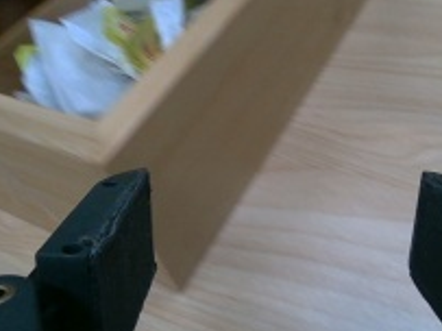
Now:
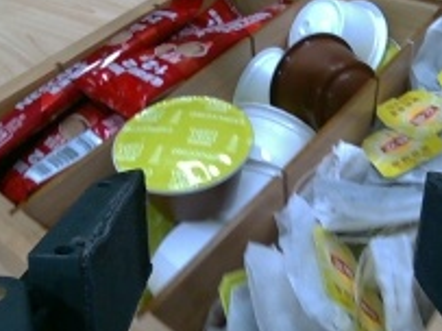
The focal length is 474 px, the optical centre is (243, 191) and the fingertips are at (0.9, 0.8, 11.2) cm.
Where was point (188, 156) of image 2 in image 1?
out of view
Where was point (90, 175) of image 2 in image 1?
out of view
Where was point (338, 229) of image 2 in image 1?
[129, 10]
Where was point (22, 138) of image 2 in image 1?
out of view
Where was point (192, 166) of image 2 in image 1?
out of view
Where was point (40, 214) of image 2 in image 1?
out of view
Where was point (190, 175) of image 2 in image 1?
out of view
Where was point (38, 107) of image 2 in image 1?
out of view
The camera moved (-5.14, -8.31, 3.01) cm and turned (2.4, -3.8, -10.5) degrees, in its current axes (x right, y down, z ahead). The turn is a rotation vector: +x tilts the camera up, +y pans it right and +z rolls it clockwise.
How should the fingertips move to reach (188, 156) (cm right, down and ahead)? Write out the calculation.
Match in image 1: out of view, so can't triangulate
Depth ~ 17.0 cm
Right of the camera = (x - centre x) * depth / focal length = (188 - 243) * 17.0 / 474 = -2.0 cm
Down from the camera = (y - centre y) * depth / focal length = (156 - 191) * 17.0 / 474 = -1.3 cm
Offset = (right, down, depth) - fingertips = (-2.0, -1.3, 17.0) - (0.9, 0.8, 11.2) = (-2.9, -2.1, 5.8) cm
Between the fingers? no
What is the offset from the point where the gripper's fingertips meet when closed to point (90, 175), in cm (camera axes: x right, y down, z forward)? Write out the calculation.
Match in image 1: out of view, so can't triangulate
Depth ~ 19.2 cm
Right of the camera = (x - centre x) * depth / focal length = (90 - 243) * 19.2 / 474 = -6.2 cm
Down from the camera = (y - centre y) * depth / focal length = (175 - 191) * 19.2 / 474 = -0.6 cm
Offset = (right, down, depth) - fingertips = (-6.2, -0.6, 19.2) - (0.9, 0.8, 11.2) = (-7.1, -1.4, 8.0) cm
Between the fingers? no
